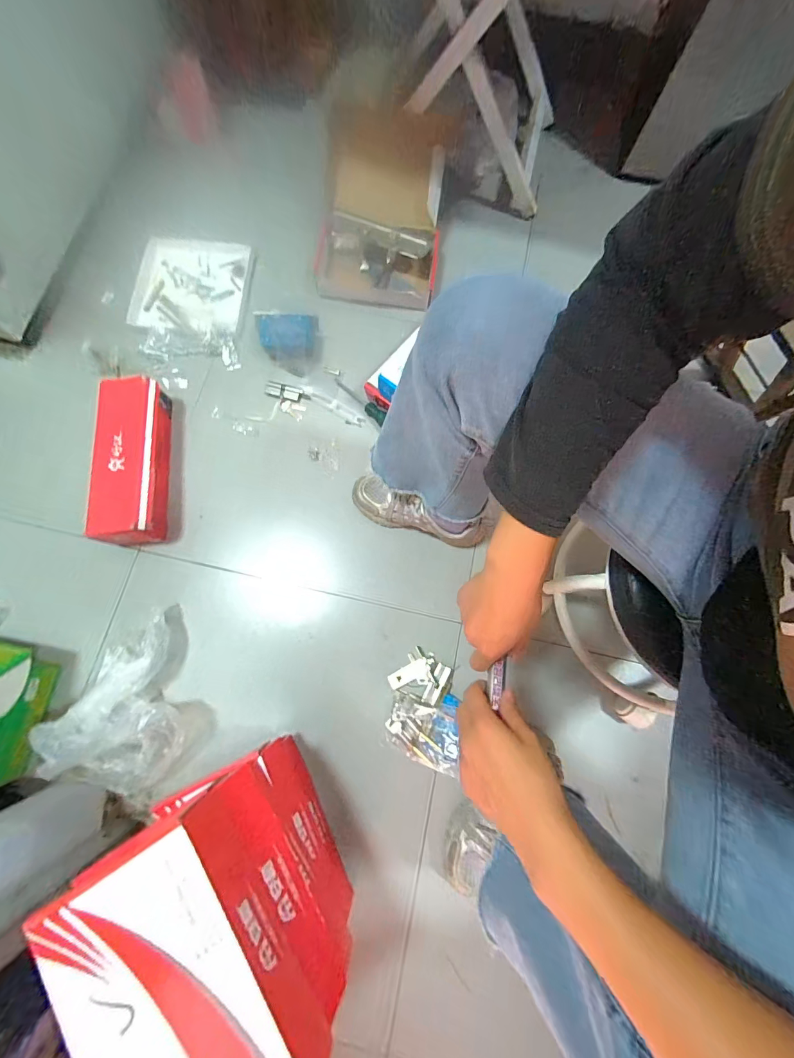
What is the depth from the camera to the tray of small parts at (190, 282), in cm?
80.3
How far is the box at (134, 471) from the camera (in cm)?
66.3
